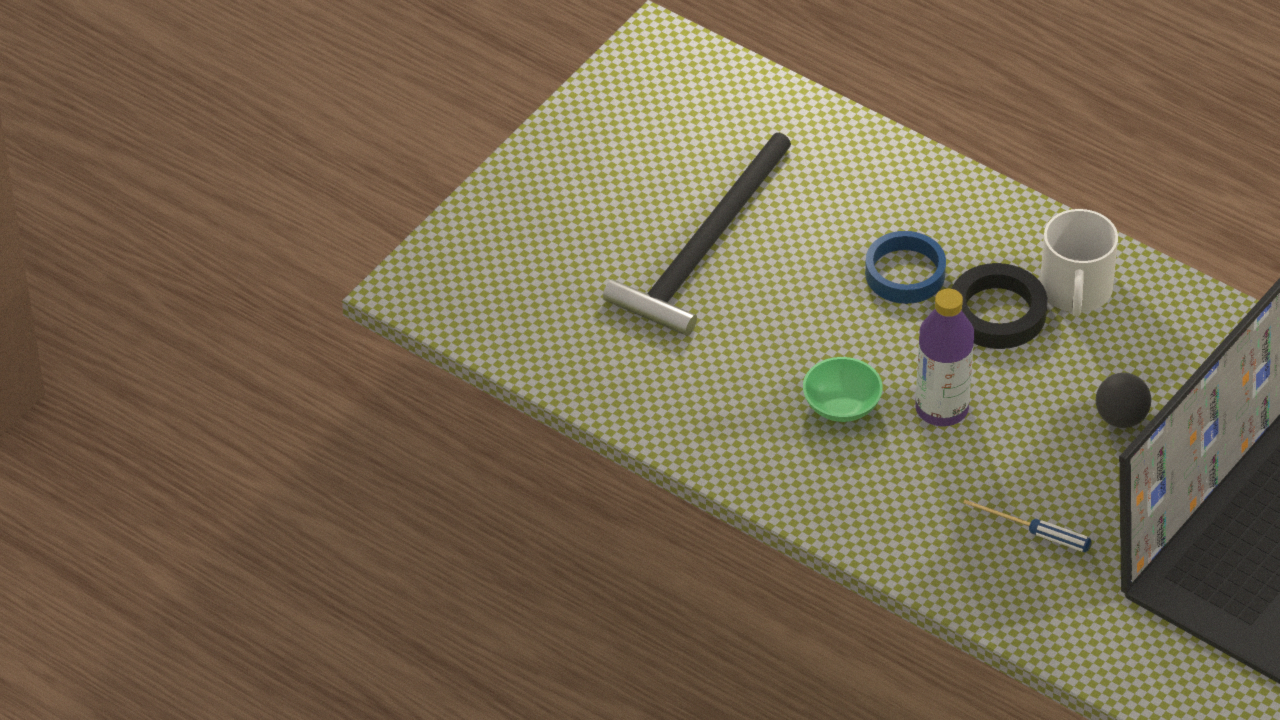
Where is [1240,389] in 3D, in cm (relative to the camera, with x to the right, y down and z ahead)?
(65.7, 3.2, 503.9)

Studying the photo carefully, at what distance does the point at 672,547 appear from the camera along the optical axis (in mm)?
5876

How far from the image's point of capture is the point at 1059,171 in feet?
20.71

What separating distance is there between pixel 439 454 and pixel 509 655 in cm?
34.5

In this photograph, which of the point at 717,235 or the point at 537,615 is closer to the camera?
the point at 717,235

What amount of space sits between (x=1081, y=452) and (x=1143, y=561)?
19.5 centimetres

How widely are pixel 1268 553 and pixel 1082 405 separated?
29.5 cm

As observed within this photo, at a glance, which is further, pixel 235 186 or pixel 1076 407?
pixel 235 186

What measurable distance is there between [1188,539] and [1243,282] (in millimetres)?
1178

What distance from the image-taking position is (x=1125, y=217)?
6254 millimetres

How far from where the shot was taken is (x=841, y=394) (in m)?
5.21

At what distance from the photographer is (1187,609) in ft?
16.37

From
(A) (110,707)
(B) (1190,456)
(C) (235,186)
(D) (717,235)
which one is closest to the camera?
(B) (1190,456)

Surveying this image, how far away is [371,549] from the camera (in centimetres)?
587.8

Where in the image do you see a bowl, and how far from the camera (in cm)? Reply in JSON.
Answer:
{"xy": [842, 388], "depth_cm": 521.4}

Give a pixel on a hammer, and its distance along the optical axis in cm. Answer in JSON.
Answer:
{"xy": [697, 247], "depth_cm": 533.2}

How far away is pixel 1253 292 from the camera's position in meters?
6.16

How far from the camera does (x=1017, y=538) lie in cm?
507.2

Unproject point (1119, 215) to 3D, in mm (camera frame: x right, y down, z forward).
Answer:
(652, -196, 6256)
